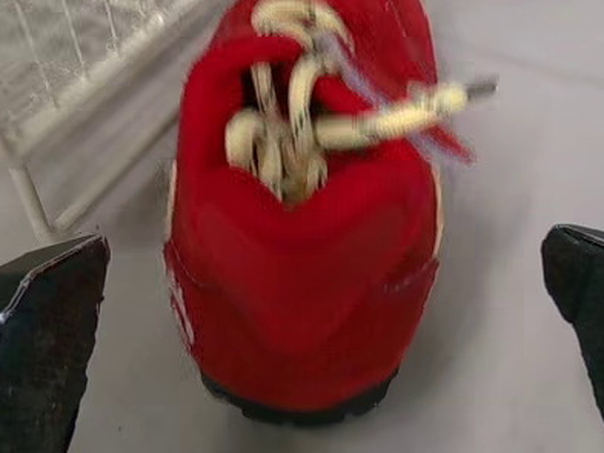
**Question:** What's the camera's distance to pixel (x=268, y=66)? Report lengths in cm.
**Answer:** 11.1

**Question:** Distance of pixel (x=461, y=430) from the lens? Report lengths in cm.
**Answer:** 13.8

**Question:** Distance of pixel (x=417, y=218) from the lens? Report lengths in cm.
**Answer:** 10.7

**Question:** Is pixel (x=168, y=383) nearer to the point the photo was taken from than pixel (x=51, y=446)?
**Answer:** no

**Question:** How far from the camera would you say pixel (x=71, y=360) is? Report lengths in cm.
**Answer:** 8.3

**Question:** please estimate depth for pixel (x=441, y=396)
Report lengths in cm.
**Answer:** 14.3

